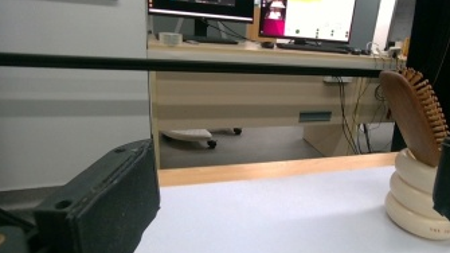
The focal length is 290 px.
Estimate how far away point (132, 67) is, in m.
1.005
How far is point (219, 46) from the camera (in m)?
1.466
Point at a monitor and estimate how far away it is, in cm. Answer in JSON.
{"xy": [308, 4], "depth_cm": 176.9}
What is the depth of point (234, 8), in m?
1.708
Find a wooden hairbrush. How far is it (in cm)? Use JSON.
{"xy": [410, 96], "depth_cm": 32.0}
